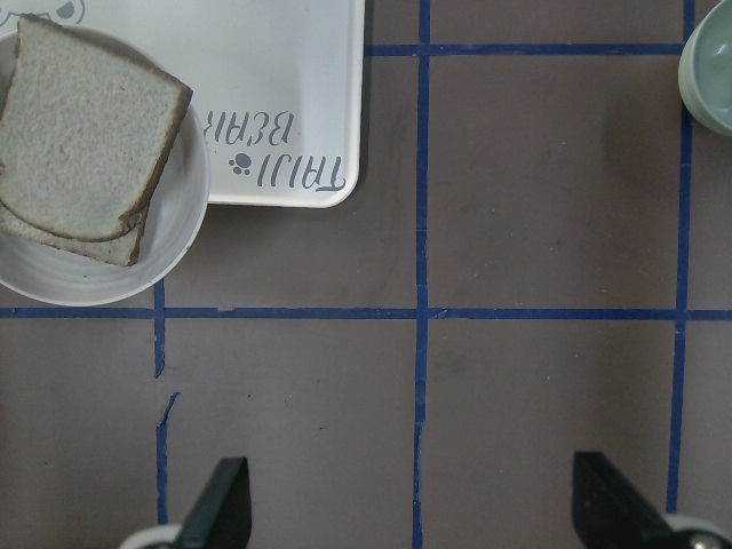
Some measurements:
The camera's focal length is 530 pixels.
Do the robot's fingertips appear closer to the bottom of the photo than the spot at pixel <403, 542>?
No.
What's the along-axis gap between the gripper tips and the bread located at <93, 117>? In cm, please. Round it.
18 centimetres in the pointing direction.
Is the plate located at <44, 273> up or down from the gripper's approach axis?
You'd move up.
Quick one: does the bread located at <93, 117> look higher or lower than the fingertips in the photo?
The bread located at <93, 117> is higher in the photo.
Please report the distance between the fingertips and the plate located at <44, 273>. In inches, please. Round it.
13 inches in a straight line.
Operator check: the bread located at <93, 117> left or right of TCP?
Left, that's it.
